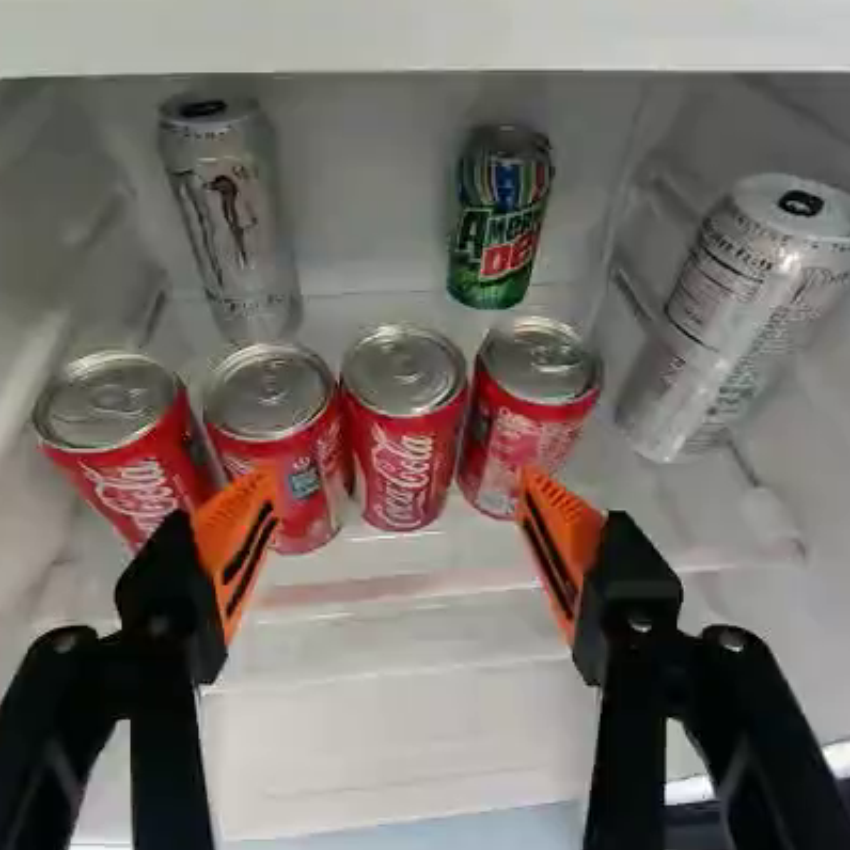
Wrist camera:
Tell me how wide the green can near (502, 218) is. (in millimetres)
60
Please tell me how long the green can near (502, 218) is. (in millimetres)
127
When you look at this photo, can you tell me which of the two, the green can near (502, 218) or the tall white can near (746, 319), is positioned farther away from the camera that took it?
green can
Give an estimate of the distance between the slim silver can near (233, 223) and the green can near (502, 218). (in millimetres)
174
